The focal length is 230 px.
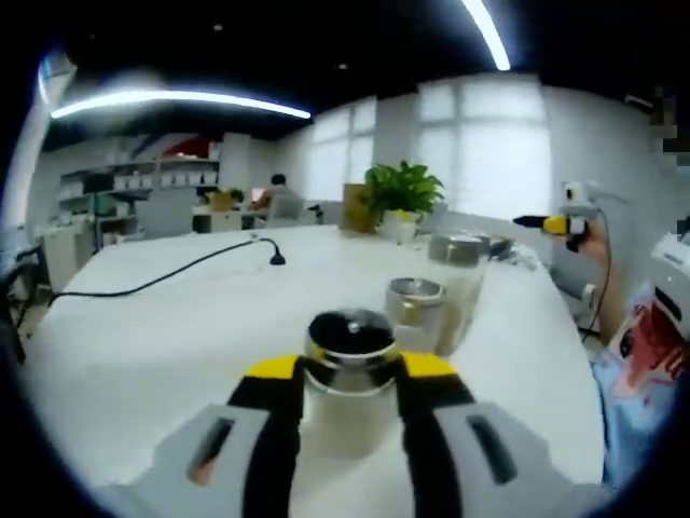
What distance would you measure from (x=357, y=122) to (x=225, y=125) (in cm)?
316.4

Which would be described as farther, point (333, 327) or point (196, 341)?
point (196, 341)

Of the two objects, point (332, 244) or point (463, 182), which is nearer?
point (332, 244)

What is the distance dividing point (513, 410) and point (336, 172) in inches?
152.78

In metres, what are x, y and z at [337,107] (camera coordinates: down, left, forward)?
(-2.715, 0.252, 3.458)

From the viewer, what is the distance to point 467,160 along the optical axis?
6.968 ft

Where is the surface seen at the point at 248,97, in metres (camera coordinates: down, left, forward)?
(-2.591, 1.686, 2.717)

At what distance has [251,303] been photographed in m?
0.296

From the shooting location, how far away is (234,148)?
13.974ft

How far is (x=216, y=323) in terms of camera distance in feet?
0.756

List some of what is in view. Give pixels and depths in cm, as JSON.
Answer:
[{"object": "seasoning bottle", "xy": [350, 366], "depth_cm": 8.4}]

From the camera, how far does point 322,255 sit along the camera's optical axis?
2.045 ft

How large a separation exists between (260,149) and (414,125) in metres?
3.945

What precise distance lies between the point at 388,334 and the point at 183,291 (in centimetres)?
35.6

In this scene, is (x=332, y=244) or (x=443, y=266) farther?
(x=332, y=244)

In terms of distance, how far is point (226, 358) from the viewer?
6.88 inches

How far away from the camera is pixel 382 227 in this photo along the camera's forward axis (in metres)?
1.076

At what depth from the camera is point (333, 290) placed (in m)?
0.376
